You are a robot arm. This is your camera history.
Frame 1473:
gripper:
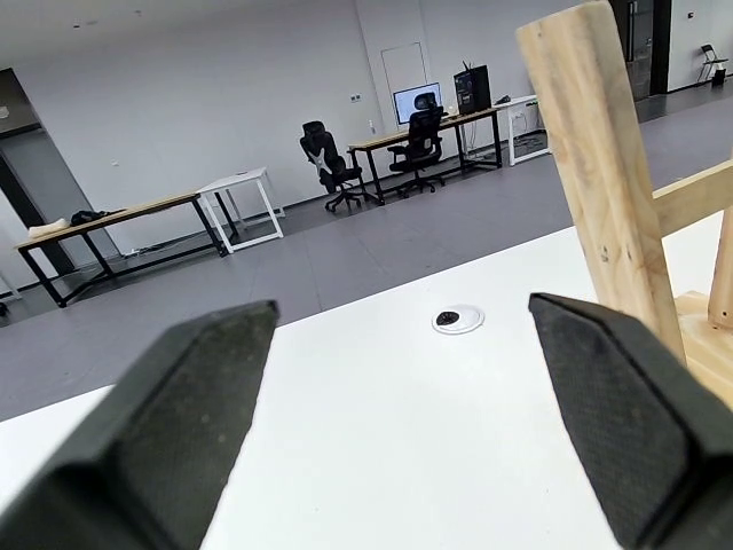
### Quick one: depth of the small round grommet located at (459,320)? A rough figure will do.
around 40 cm

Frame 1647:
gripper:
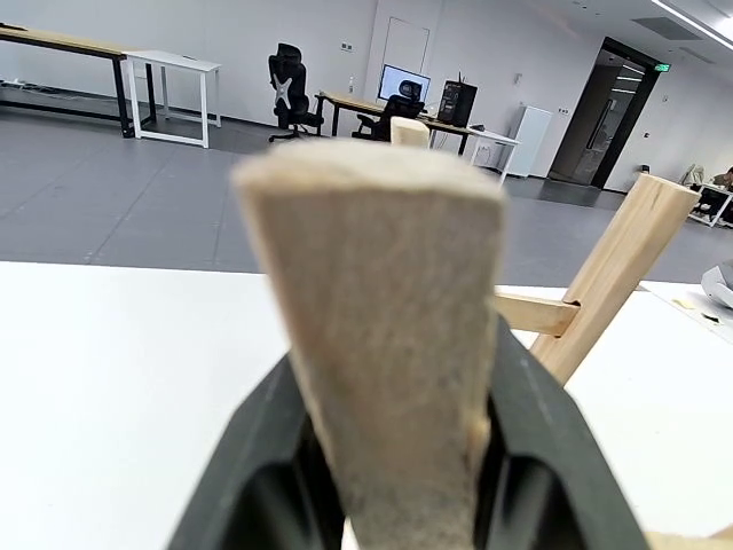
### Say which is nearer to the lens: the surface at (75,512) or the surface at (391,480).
the surface at (391,480)

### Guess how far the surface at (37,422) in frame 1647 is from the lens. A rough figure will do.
around 25 cm

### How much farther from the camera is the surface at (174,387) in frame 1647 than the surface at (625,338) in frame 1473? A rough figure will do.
23 cm

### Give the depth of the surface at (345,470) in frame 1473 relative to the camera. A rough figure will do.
around 26 cm

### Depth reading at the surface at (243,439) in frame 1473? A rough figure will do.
around 8 cm

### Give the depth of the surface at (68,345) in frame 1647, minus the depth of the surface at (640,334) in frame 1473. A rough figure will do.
24 cm

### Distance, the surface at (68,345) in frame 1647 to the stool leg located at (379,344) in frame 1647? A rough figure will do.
around 38 cm

